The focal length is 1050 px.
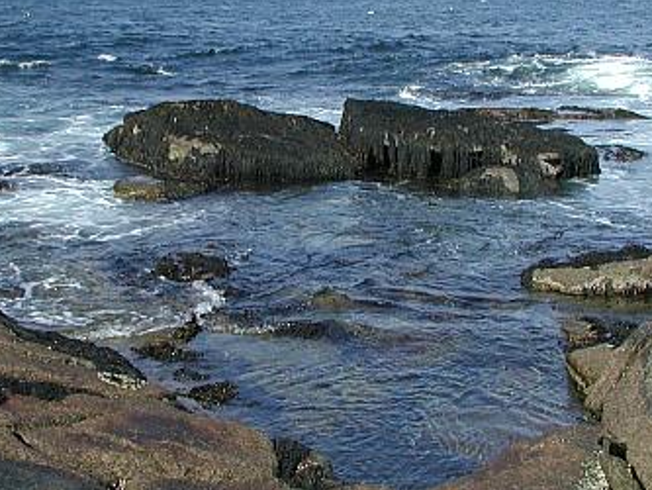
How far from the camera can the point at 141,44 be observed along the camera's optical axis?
209ft

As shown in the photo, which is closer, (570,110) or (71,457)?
(71,457)

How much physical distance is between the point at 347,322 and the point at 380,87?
31.6 meters

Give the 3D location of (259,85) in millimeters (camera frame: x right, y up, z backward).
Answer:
(-2882, 6906, -45297)

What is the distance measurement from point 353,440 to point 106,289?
659cm

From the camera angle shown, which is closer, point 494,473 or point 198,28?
point 494,473

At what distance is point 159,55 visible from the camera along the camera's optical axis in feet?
189

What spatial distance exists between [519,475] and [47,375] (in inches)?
162

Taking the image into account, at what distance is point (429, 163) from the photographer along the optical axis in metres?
26.5

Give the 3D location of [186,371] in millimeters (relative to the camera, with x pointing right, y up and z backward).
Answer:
(-1720, -1562, -12954)

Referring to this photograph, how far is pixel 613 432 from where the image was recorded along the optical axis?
347 inches

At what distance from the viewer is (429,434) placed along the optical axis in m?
11.3

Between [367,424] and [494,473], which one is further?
[367,424]

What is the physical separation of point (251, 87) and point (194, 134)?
60.3 ft

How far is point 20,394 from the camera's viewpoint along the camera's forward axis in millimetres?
8476

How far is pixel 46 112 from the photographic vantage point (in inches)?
1439

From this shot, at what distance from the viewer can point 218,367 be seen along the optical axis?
521 inches

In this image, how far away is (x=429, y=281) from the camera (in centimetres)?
1750

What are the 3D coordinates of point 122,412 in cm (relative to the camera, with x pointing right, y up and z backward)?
(-160, -132, -824)

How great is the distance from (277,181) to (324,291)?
986 cm

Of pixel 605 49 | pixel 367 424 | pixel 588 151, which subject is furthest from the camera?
pixel 605 49

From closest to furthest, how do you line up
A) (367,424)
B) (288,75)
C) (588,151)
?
(367,424) < (588,151) < (288,75)

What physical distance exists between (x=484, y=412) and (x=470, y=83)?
36.4 m
